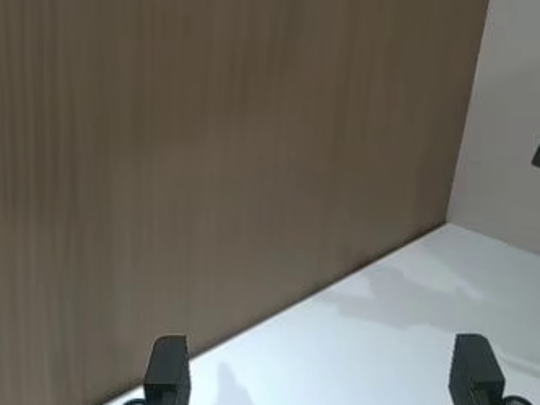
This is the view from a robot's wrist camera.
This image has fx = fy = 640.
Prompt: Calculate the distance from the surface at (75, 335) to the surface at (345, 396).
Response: 204 mm.

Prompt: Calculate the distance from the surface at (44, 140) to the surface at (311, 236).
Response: 318 mm.

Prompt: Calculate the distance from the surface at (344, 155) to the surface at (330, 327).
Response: 165 mm.

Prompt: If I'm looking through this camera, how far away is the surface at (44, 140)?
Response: 364 mm.

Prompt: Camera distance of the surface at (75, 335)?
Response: 436 mm.

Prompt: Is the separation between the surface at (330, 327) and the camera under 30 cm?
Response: No.

